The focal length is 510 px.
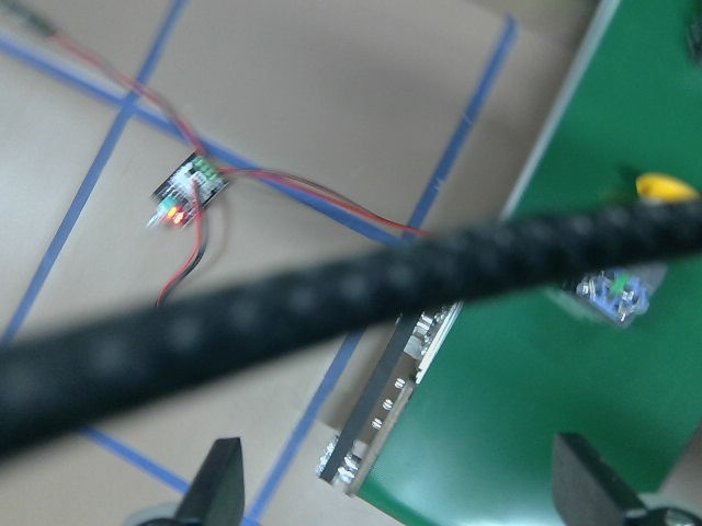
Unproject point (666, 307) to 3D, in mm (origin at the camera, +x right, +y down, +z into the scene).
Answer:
(215, 29, 349)

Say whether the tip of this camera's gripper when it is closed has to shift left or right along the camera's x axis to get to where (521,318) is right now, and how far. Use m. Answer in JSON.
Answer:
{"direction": "right", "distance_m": 0.102}

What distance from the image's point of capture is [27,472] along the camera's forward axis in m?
0.415

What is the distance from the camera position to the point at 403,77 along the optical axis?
0.422 metres

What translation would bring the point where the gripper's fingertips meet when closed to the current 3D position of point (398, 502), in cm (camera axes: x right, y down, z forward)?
(1.8, 10.3, 18.3)

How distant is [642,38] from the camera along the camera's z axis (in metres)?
0.358

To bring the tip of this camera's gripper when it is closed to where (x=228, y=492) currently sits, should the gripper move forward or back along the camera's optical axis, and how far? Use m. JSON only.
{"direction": "back", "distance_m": 0.031}

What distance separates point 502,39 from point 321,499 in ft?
1.335

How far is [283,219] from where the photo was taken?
1.375 feet

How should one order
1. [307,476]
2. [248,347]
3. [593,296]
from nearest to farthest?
[248,347] < [593,296] < [307,476]

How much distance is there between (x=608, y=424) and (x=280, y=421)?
0.799 feet

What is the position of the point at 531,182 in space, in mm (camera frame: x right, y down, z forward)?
(125, -58, 357)

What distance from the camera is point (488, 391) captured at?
0.346 m

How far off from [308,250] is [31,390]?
0.240 m

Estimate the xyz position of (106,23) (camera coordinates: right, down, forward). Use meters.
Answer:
(-0.205, -0.200, 0.420)

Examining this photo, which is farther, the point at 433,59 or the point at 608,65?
the point at 433,59

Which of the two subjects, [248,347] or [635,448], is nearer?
[248,347]

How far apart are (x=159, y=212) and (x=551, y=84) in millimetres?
341

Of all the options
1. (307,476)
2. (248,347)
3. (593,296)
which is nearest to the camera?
(248,347)

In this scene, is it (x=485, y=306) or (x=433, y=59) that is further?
(x=433, y=59)

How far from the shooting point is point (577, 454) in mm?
130

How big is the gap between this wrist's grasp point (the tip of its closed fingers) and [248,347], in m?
0.108

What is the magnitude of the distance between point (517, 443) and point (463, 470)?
41 mm

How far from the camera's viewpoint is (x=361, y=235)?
0.419m

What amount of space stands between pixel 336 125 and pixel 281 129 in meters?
0.045

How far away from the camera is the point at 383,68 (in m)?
0.422

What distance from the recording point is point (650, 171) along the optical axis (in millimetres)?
357
